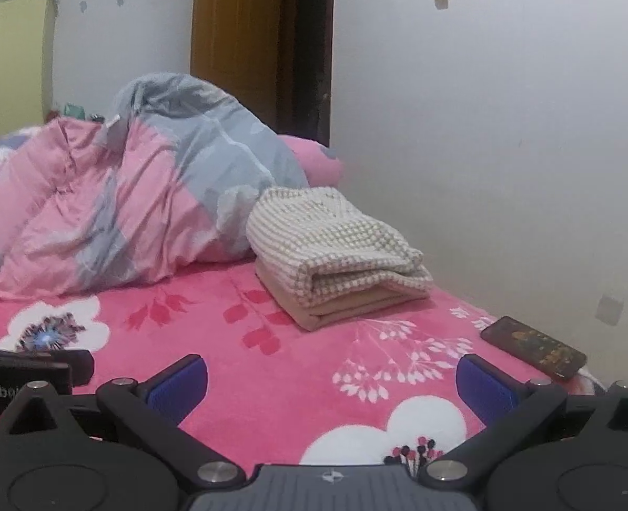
- Say whether point (544,153) sits closer to the lens than point (246,9) does.
1) No 2) Yes
- 2)
- Work out whether point (495,81) or point (424,448) is the more distant one.
1) point (495,81) 2) point (424,448)
- 1)
- camera distance: point (380,177) less than point (334,282)?
1) Yes 2) No
- 2)
- Find the depth of point (310,327).
1) 114cm 2) 58cm
- 2)
- Measure how far point (495,81) and point (424,448) are from each other.
1) 126cm 2) 80cm
- 1)
